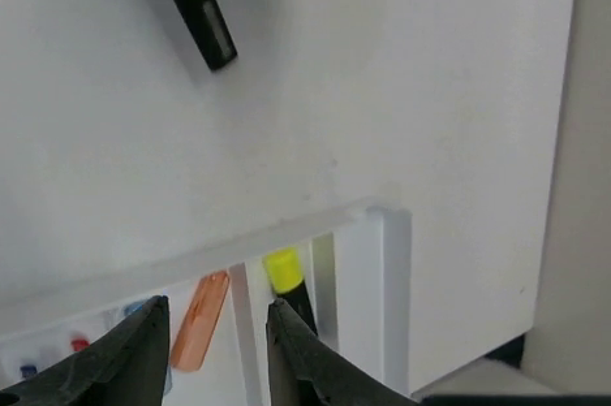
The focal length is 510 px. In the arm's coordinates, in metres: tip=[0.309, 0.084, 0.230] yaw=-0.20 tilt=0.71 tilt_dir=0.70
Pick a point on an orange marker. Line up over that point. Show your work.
Orange marker: pixel (197, 328)
Where the gripper would land: (72, 174)
Error right in the image: about 0.078 m
Error up in the image: about -0.125 m
Image right, in the arm's axes = (cos(yaw), sin(yaw)) = (cos(-0.20), sin(-0.20)) = (0.980, -0.199)
Image up, in the arm's axes = (-sin(yaw), cos(yaw)) = (0.199, 0.980)
Move = error right * image right + error up * image up = 0.078 * (0.980, -0.199) + (-0.125) * (0.199, 0.980) = (0.052, -0.138) m
New position = tip + move = (0.309, 0.084) + (0.052, -0.138) = (0.361, -0.054) m
Distance to move = sqrt(0.052^2 + (-0.138)^2) = 0.147 m
Lined up before the move (within 0.02 m)? 0.147 >= 0.02, so no
